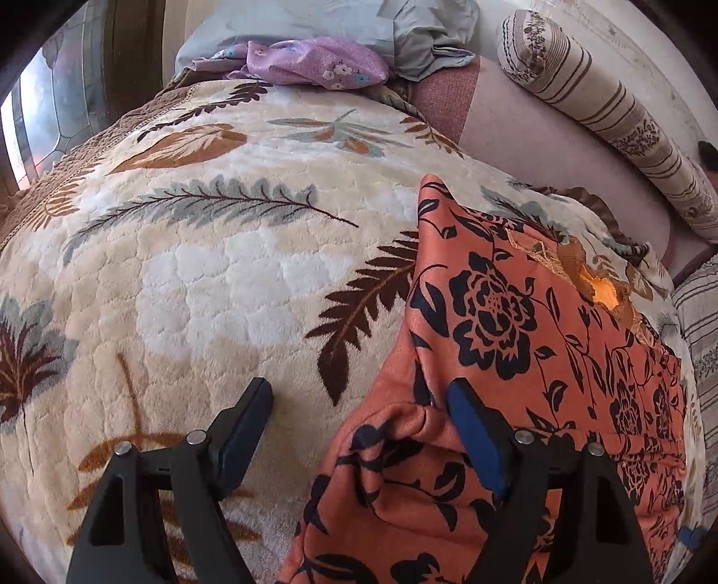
What is the true 3D distance from pixel column 289, row 400 to pixel column 234, row 494?
Around 5.1 centimeters.
At which pixel can you see an orange garment, and how far away, in cm? If something is missing from the image, reply "None".
column 530, row 324, 14.8 centimeters
Find the depth of pixel column 317, row 440.
Around 11.1 centimeters.
